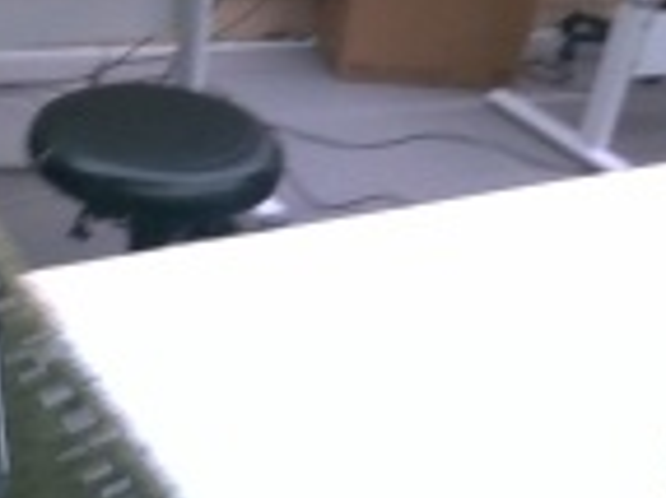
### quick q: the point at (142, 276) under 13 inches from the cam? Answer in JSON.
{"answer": false}

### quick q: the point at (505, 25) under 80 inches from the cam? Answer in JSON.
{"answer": false}

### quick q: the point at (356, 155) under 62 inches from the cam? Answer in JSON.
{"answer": false}

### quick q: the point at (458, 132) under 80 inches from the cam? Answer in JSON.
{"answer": false}

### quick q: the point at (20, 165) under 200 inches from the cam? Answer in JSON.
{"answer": true}

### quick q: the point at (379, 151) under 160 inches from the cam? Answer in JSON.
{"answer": true}

